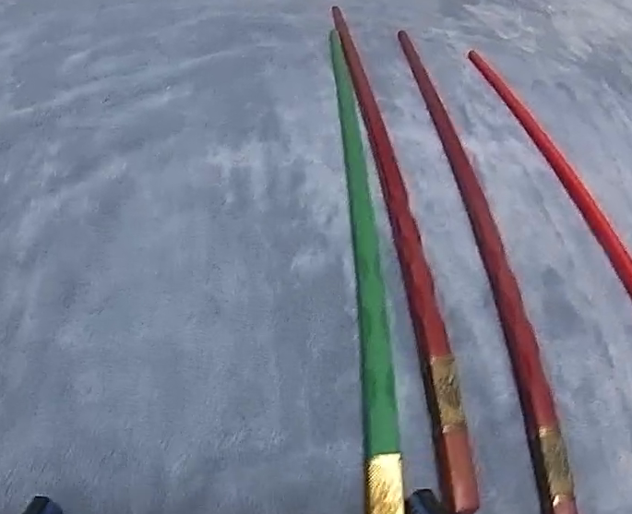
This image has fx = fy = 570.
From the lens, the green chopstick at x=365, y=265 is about one hundred sixty millimetres away.
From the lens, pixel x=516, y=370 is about one hundred forty-four millimetres away.
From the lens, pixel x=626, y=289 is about one hundred seventy-five millimetres away.
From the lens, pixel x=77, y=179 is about one hundred seventy-two millimetres away.
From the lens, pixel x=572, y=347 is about one hundred fifty-five millimetres away.
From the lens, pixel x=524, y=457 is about one hundred twenty-nine millimetres away.
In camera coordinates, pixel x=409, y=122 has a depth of two hundred fourteen millimetres.
